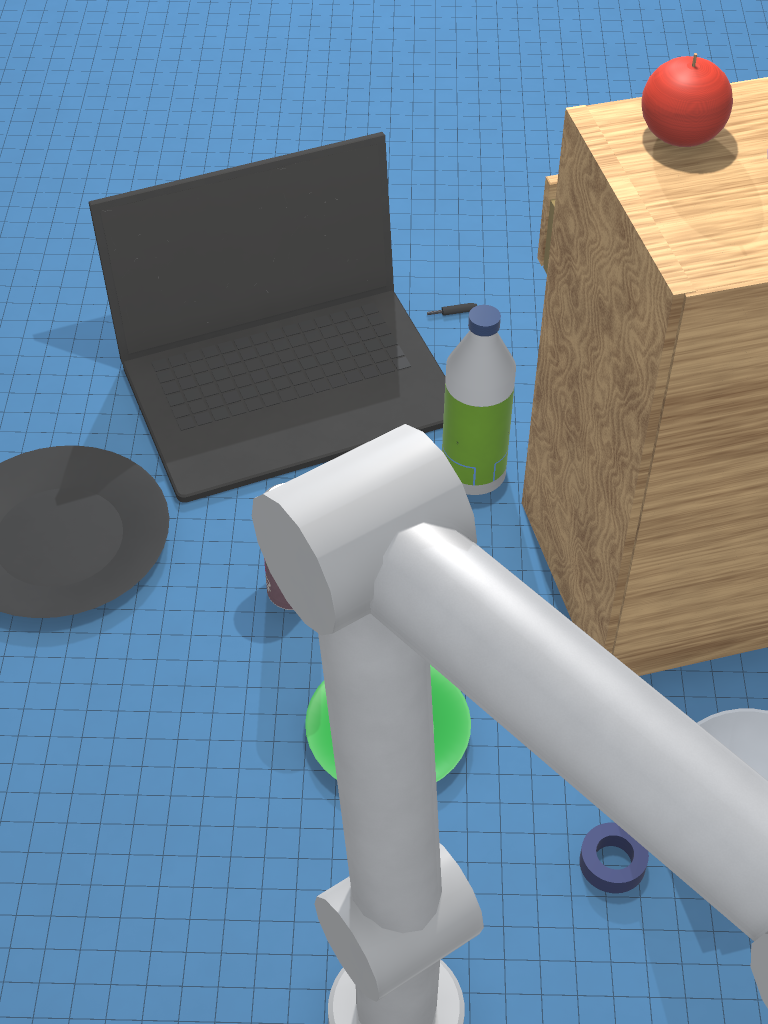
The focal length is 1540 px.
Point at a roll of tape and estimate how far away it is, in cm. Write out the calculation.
Position in the image: (606, 874)
Endpoints: (584, 838), (638, 883)
Span in pixels = √((638 - 584)² + (883 - 838)²) = 70 px
Real span ≈ 5.7 cm
Distance from the camera = focal length × real span / span in pixels = 1540 × 5.7 / 70 = 125.4 cm
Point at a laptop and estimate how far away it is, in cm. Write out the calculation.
Position in the image: (264, 315)
Endpoints: (120, 356), (393, 287)
Span in pixels = √((393 - 120)² + (356 - 287)²) = 282 px
Real span ≈ 32.1 cm
Distance from the camera = focal length × real span / span in pixels = 1540 × 32.1 / 282 = 175.3 cm
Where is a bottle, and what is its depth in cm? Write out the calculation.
Position in the image: (479, 404)
Endpoints: (445, 398), (512, 401)
Span in pixels = √((512 - 445)² + (401 - 398)²) = 67 px
Real span ≈ 6.5 cm
Distance from the camera = focal length × real span / span in pixels = 1540 × 6.5 / 67 = 149.4 cm
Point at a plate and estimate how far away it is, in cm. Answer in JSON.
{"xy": [75, 529], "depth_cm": 154.8}
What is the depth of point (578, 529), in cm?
140.2
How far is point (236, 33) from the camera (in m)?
2.132
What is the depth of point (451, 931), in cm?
105.3
